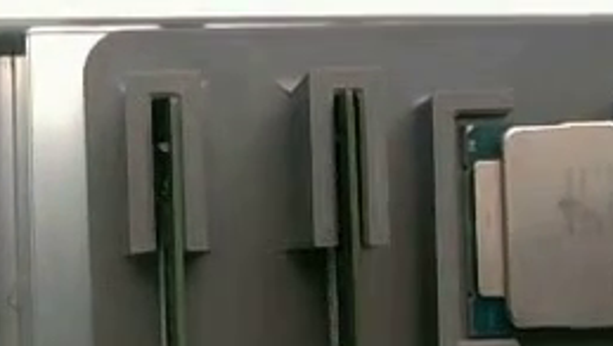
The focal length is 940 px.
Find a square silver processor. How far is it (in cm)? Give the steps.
Pixel: (590, 188)
Opposite edges: (590, 123), (595, 327)
Size in the image = √((595 - 590)² + (327 - 123)²) = 204 px
Physical size ≈ 4.3 cm
Depth = focal length · physical size / size in the image = 940 · 4.3 / 204 = 19.8 cm
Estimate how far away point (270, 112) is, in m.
0.206
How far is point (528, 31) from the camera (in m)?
0.208
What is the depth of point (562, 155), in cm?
19.4
